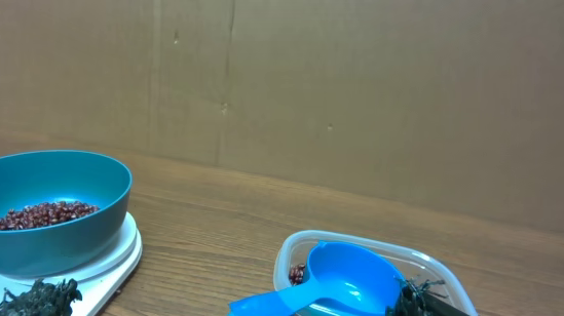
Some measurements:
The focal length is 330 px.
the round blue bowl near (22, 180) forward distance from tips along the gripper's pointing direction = 10.5 in
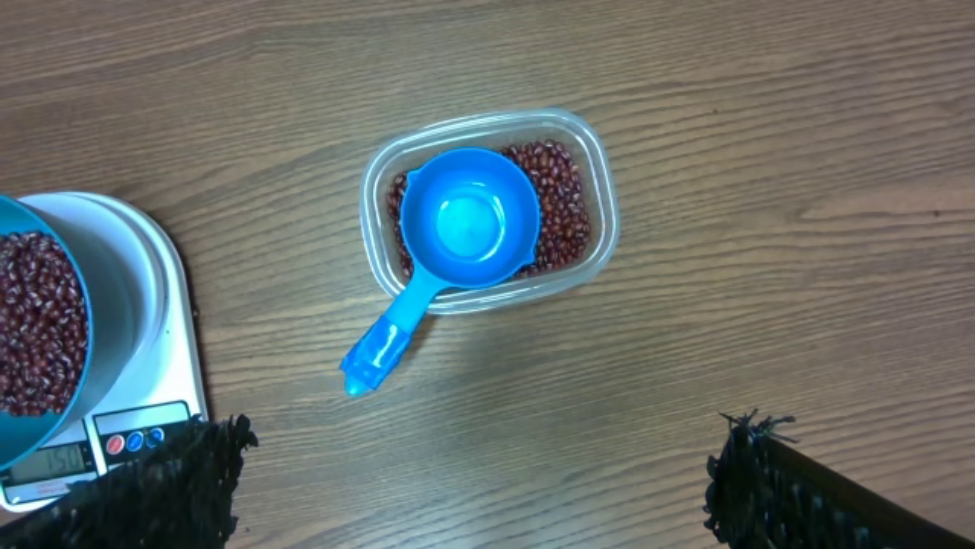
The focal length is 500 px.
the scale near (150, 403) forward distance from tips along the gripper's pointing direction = 8.2 in
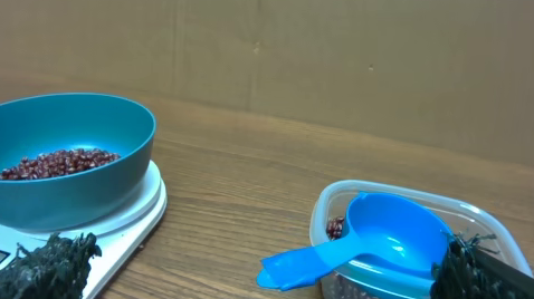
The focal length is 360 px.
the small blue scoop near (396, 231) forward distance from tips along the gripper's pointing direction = 7.2 in
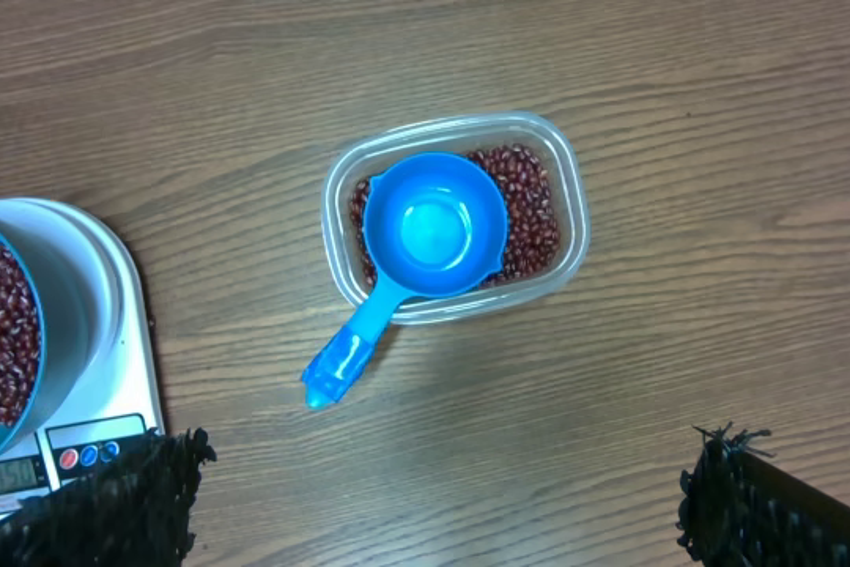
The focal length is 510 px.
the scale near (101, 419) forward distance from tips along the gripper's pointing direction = 8.2 in
